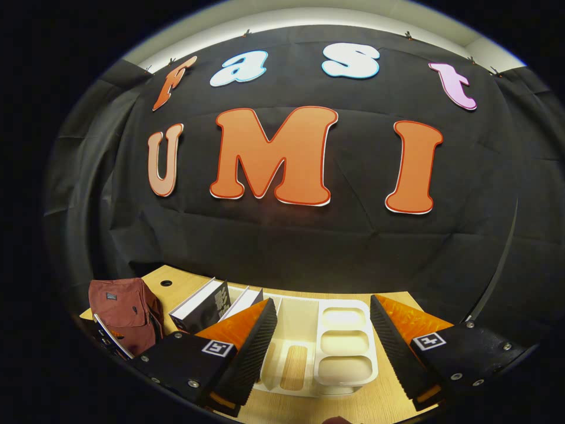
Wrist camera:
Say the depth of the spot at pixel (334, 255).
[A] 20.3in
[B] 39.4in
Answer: [A]
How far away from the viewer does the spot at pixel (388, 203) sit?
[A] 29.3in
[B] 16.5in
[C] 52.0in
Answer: [B]
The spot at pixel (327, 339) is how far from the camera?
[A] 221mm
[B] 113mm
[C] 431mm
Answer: [A]
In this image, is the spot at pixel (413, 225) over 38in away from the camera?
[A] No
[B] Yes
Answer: [A]
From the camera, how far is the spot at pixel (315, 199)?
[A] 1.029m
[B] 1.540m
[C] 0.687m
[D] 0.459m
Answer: [D]
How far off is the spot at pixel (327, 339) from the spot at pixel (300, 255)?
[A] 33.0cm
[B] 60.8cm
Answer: [A]
